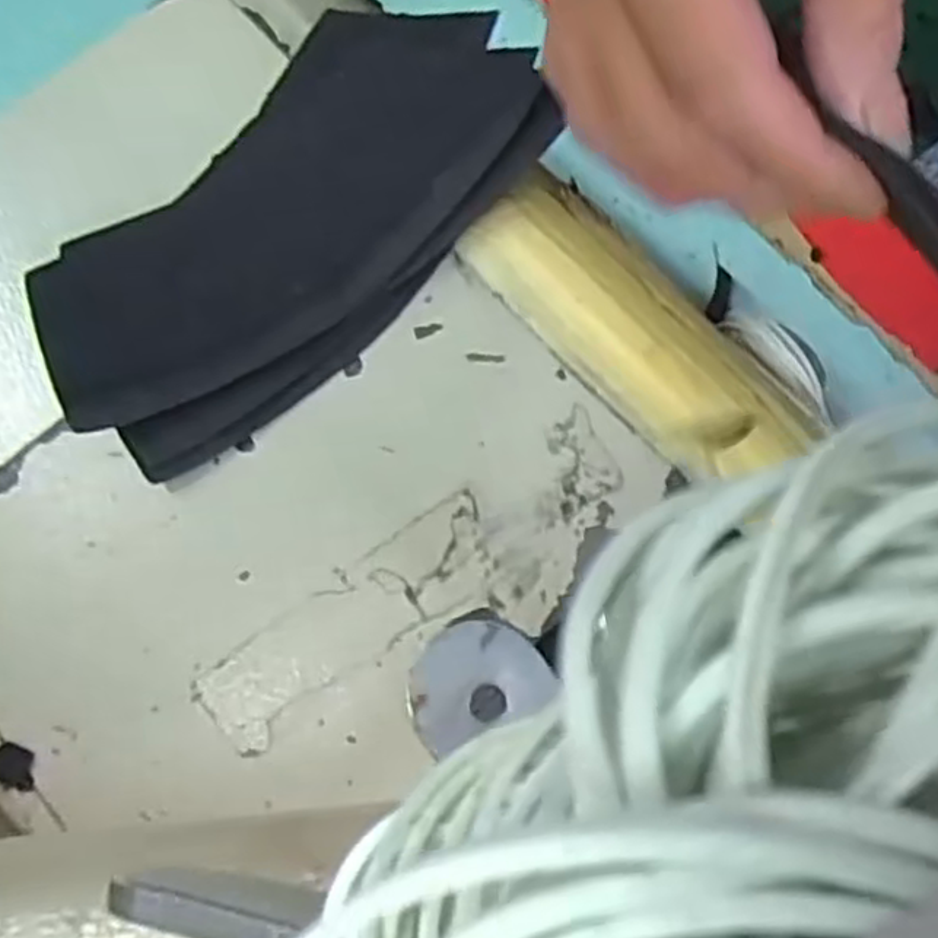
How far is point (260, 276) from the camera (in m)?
0.26
